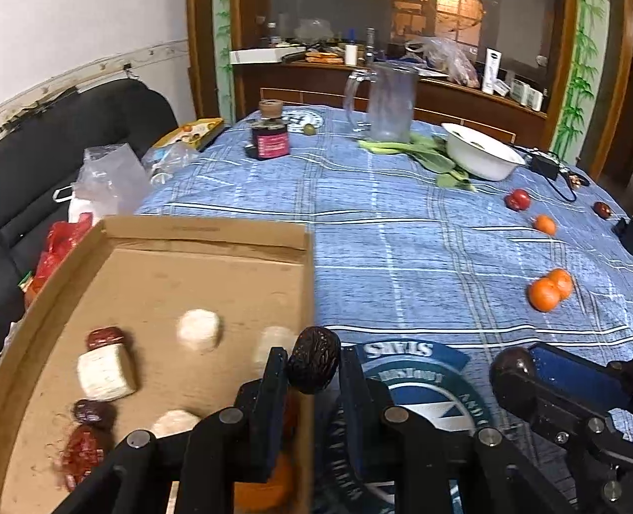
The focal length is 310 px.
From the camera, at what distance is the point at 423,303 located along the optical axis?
0.243m

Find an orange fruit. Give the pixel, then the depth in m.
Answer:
(259, 488), 0.108 m

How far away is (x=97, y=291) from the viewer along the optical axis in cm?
22.1

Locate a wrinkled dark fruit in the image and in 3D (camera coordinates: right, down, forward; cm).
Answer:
[314,368], at (-0.1, 4.3, 11.2)

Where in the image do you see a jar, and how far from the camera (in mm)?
[271, 136], 422 mm

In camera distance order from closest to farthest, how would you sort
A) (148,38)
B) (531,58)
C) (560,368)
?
(560,368) < (531,58) < (148,38)

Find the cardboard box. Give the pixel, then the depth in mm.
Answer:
[205, 231], 256 mm

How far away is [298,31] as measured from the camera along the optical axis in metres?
1.077

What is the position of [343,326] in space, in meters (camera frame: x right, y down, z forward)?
(0.020, 0.051, 0.221)

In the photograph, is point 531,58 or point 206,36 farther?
point 206,36

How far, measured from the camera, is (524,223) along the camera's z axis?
345 mm

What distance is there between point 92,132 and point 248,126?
2.357 feet

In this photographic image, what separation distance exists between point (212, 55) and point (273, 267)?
4.706ft

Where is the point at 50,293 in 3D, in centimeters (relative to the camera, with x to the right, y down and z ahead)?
(-20.9, 2.5, 17.2)

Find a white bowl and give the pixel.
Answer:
(482, 156)

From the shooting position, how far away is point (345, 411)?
86 mm

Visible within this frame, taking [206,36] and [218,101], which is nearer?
[206,36]

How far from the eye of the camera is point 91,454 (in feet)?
0.346

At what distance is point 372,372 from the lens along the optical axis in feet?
0.631

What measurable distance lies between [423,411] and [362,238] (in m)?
0.182

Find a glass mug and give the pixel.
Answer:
(387,104)

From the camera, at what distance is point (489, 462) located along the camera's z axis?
0.053 m

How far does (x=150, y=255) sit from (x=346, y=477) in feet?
0.816
